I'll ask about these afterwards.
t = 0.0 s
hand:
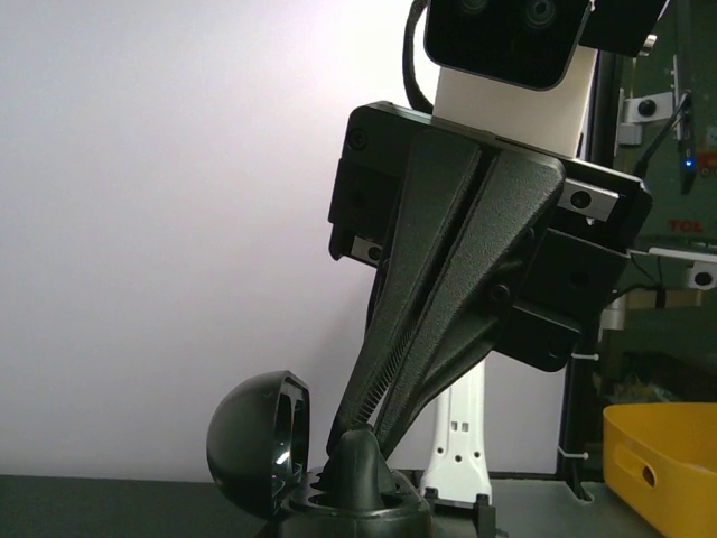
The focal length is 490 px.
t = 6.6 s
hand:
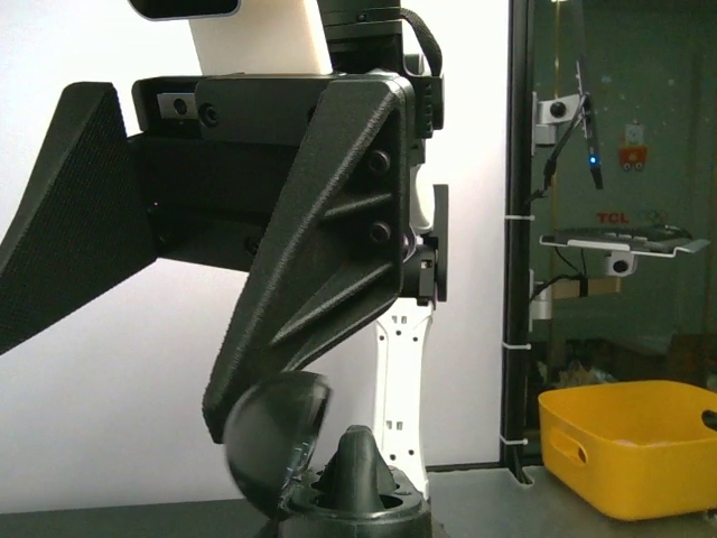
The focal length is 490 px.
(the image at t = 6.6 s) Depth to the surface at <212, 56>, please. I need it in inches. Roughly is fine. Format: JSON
{"value_in": 6}
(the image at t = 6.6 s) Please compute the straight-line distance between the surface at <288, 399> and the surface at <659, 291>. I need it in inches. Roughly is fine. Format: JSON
{"value_in": 120}
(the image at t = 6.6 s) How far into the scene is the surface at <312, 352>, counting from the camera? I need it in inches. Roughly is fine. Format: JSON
{"value_in": 5}
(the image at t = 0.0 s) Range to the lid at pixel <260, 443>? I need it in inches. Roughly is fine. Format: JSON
{"value_in": 3}
